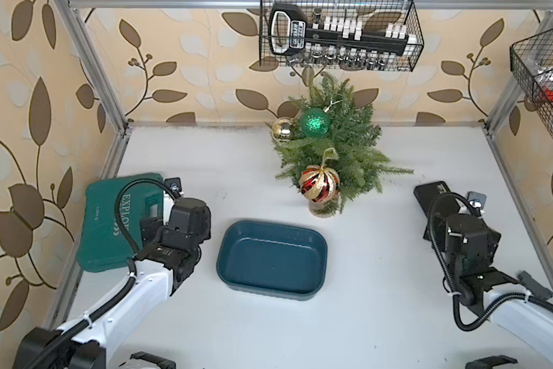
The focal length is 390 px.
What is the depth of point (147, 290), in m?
0.551
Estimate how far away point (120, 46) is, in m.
1.057
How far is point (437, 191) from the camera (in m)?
1.048
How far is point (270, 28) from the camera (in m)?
0.864
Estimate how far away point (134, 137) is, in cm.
121.8
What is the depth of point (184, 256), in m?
0.637
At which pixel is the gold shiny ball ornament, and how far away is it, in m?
(283, 129), 0.799 m
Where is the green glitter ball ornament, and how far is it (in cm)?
(315, 122), 71.8 cm
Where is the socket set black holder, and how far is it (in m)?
(289, 33), 0.868 m
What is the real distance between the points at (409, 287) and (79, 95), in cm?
98.4
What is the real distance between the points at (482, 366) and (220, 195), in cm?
69.9
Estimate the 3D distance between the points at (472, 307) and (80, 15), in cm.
108.8
